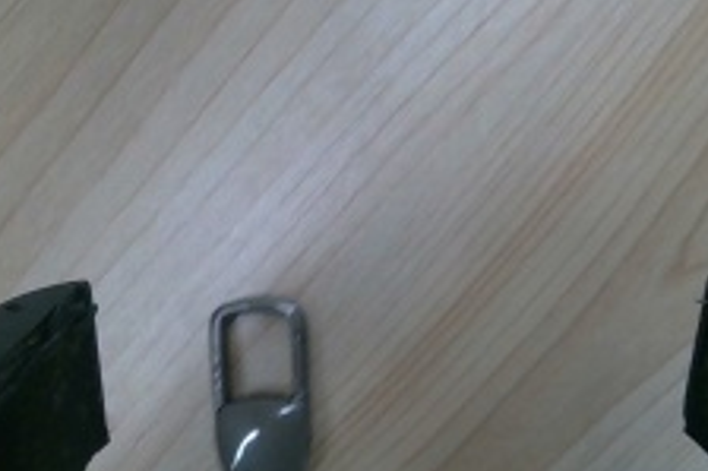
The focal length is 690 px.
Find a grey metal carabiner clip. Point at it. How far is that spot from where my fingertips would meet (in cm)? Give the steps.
Where the fingertips would meet: at (381, 317), depth ≈ 11.4 cm
Grey metal carabiner clip: at (263, 428), depth ≈ 14.9 cm
Ahead = object depth − fingertip depth = 14.9 − 11.4 = 3.5 cm
Right of the fingertips ≈ -2.2 cm
Down from the fingertips ≈ 2.6 cm
Straight-line distance = √(ahead² + right² + down²) = √(3.5² + (-2.2)² + 2.6²) = 4.9 cm
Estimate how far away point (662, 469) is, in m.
0.148
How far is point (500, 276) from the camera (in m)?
0.150
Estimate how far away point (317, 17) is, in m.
0.151
